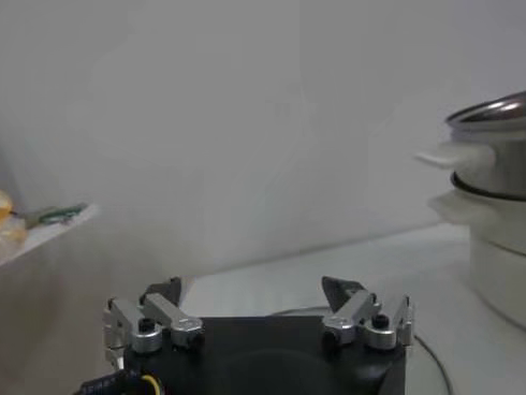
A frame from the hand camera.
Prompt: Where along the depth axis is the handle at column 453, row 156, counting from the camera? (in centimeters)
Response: approx. 34.0 cm

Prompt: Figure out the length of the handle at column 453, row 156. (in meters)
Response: approx. 0.077 m

